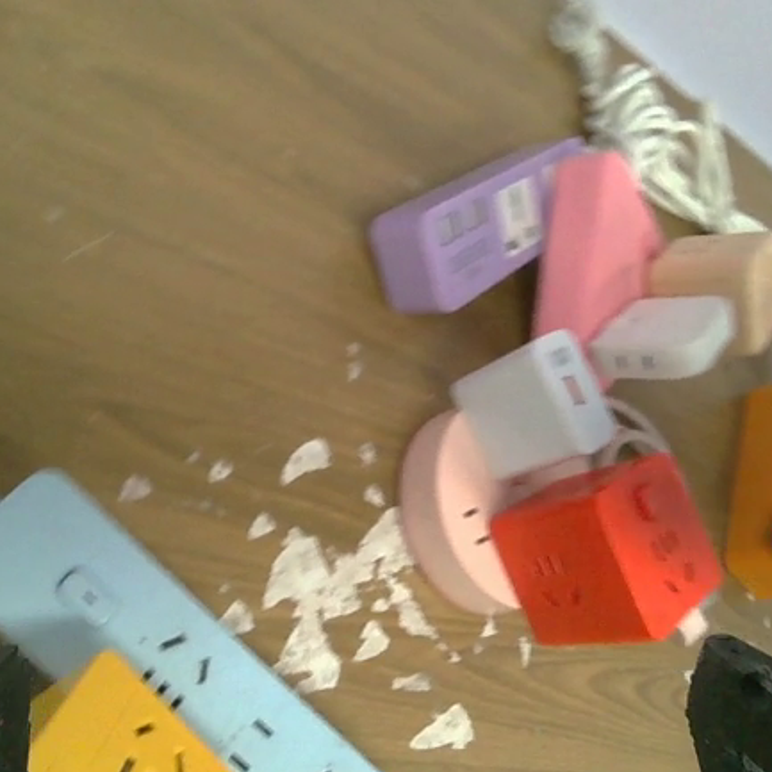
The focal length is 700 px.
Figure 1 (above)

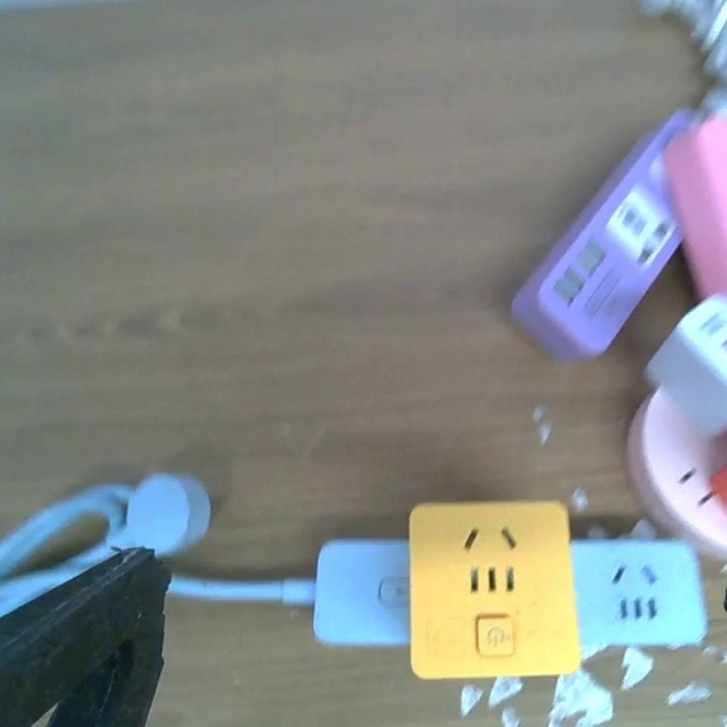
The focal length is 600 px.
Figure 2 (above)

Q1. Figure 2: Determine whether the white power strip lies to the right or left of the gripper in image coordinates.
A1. right

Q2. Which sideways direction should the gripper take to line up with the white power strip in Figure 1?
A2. left

